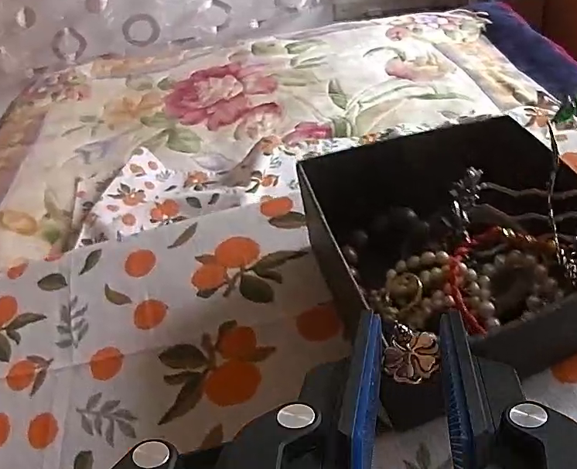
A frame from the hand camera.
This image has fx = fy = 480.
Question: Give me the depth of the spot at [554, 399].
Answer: Roughly 0.179 m.

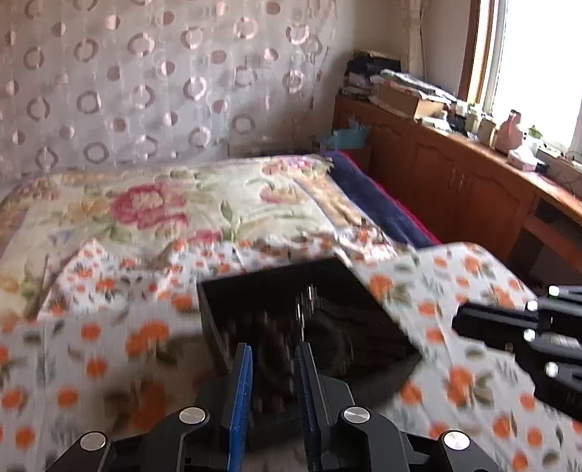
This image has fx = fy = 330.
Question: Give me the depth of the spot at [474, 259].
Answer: Roughly 0.424 m.

